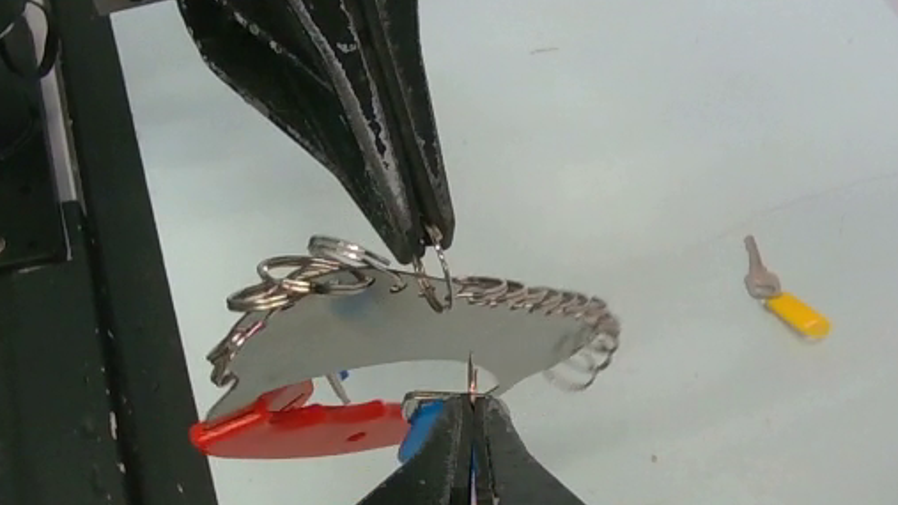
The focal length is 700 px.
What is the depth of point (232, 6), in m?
0.152
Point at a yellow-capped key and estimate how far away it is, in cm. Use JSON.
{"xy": [783, 305], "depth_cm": 47.9}
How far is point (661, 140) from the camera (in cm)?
53.2
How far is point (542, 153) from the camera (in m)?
0.505
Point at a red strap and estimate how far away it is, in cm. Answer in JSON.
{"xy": [291, 429], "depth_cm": 17.5}
